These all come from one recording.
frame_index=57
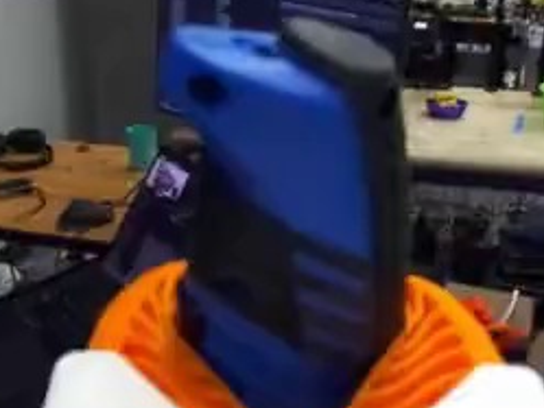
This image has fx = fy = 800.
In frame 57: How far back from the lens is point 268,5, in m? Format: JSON {"estimate_m": 1.63}
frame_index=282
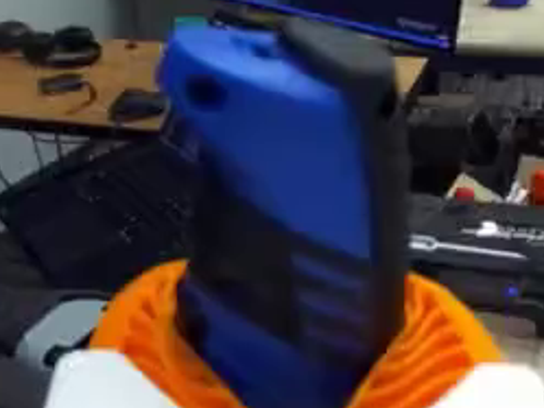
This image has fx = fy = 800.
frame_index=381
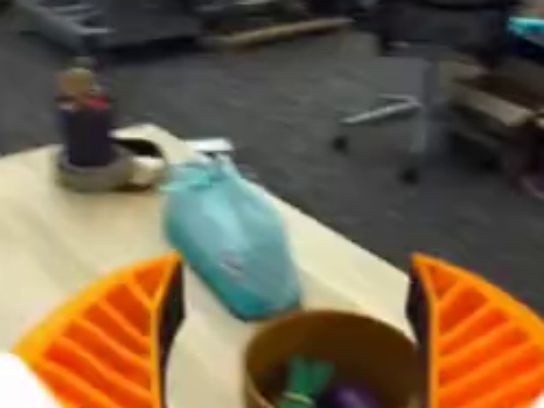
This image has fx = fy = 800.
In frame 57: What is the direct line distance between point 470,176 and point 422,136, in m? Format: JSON {"estimate_m": 0.27}
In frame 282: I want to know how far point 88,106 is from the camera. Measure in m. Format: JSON {"estimate_m": 1.69}
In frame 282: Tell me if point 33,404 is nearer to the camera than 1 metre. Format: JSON {"estimate": true}
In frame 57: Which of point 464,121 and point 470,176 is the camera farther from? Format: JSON {"estimate": "point 464,121"}
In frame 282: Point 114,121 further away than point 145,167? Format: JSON {"estimate": true}
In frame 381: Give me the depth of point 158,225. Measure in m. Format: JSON {"estimate_m": 0.97}
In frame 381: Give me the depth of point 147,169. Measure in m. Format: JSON {"estimate_m": 1.05}
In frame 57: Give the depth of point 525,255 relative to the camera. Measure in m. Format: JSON {"estimate_m": 2.87}
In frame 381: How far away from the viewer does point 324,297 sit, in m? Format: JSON {"estimate_m": 0.84}
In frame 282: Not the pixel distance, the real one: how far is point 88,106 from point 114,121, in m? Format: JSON {"estimate_m": 0.13}
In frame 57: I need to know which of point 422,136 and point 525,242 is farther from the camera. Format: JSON {"estimate": "point 525,242"}
